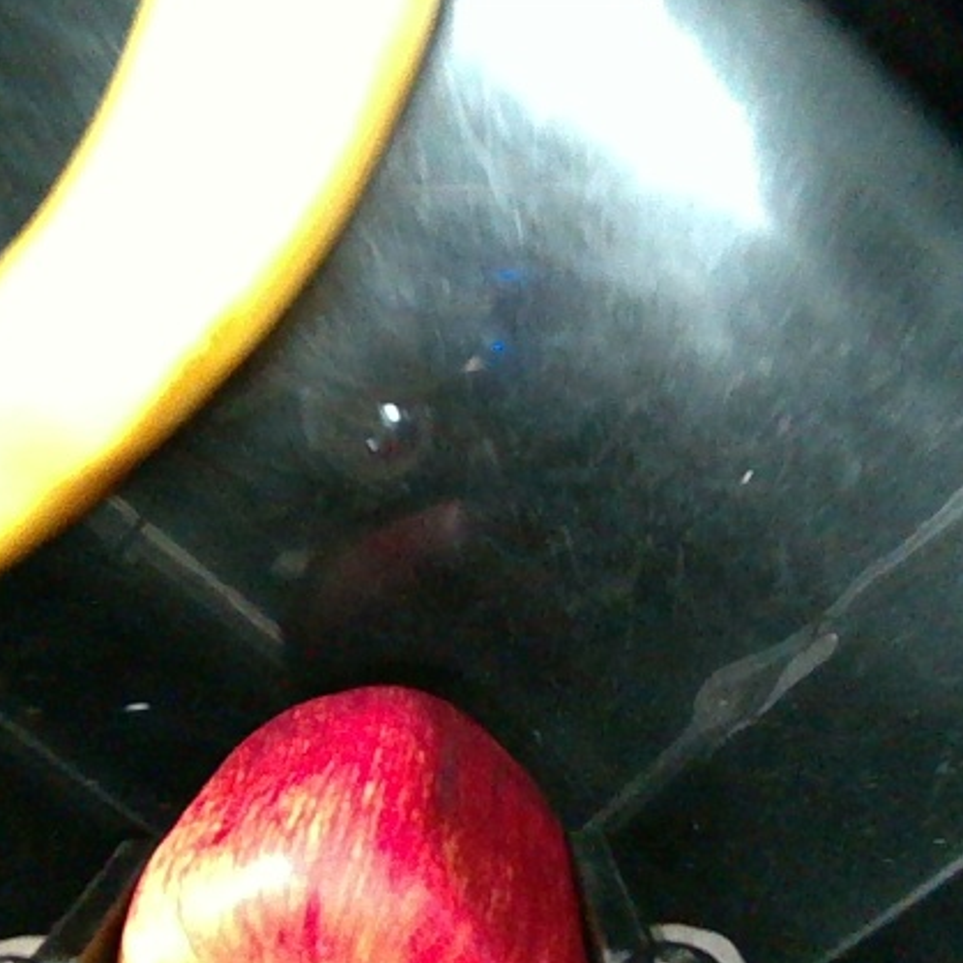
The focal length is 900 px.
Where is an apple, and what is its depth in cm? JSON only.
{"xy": [358, 906], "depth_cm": 11.2}
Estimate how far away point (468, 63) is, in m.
0.148
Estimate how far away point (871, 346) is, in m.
0.156
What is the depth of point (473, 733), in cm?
15.3
